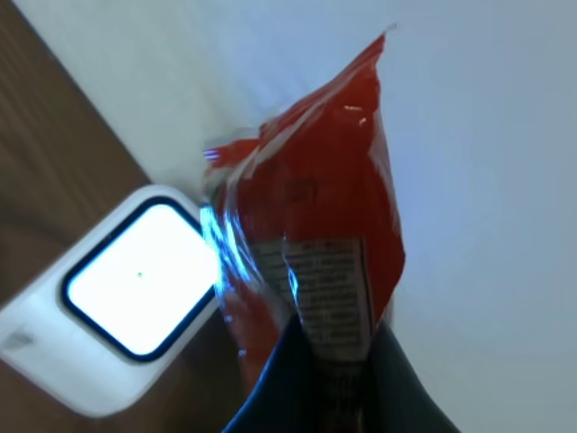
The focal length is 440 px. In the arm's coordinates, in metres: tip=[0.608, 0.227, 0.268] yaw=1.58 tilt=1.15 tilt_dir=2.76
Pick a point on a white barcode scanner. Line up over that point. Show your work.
White barcode scanner: pixel (90, 332)
Going straight down, the gripper lands at: (47, 422)
Offset right in the image ≈ -0.007 m (as if seen from straight overhead; perspective puts the point's pixel right of the landing spot)
Offset up in the image ≈ 0.039 m
Image right, in the arm's axes = (cos(yaw), sin(yaw)) = (cos(1.58), sin(1.58)) = (-0.009, 1.000)
Image up, in the arm's axes = (-sin(yaw), cos(yaw)) = (-1.000, -0.009)
Move = offset right · image right + offset up · image up = -0.007 · (-0.009, 1.000) + 0.039 · (-1.000, -0.009) = (-0.039, -0.007) m
New position = tip + move = (0.608, 0.227) + (-0.039, -0.007) = (0.569, 0.220) m
Distance to move = √((-0.039)² + (-0.007)²) = 0.040 m
Lined up before the move (within 0.02 m)? 0.040 ≥ 0.02, so no
